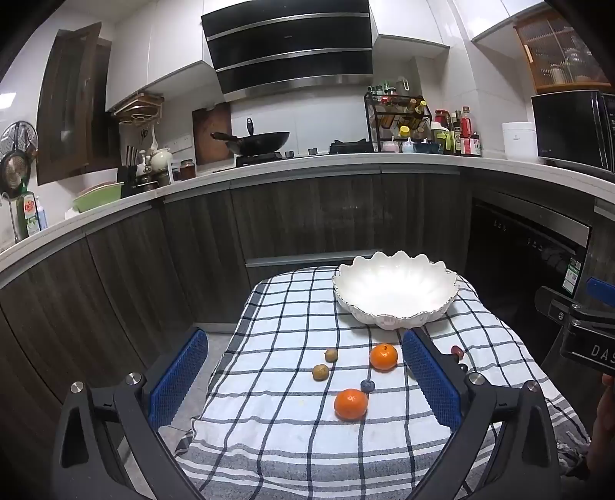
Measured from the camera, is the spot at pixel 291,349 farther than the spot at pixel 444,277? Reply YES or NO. NO
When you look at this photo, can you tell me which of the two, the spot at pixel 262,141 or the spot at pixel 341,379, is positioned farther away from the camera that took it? the spot at pixel 262,141
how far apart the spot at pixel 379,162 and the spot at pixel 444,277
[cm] ~50.1 cm
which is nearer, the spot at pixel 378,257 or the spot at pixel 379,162 the spot at pixel 378,257
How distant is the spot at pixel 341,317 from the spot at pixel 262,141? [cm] ~87.9 cm
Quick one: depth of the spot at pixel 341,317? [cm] ~49.7 cm
